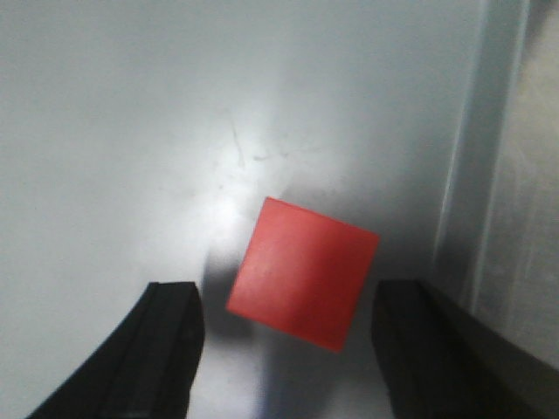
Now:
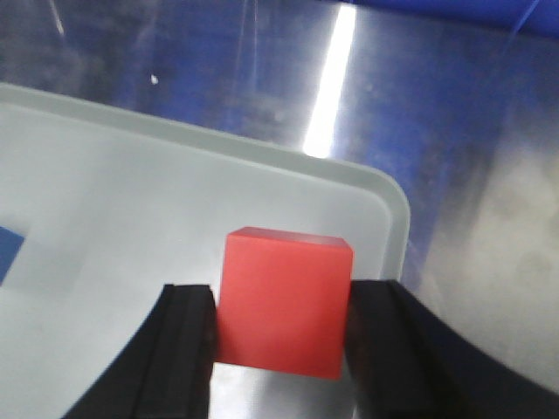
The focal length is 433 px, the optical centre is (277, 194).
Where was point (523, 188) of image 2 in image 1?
out of view
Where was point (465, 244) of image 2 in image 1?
out of view
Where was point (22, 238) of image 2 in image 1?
out of view
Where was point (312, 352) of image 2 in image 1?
moved
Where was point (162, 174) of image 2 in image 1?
out of view
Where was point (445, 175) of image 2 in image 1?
out of view
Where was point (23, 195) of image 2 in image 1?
out of view
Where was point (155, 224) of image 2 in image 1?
[61, 51]
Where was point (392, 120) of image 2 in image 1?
out of view
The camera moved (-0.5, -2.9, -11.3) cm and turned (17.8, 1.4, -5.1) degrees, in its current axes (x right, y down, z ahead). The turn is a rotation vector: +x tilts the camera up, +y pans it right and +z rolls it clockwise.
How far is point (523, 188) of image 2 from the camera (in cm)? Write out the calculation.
Match in image 1: out of view, so can't triangulate
Depth ≈ 29.8 cm
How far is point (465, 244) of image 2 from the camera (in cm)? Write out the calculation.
Match in image 1: out of view, so can't triangulate
Depth ≈ 28.5 cm
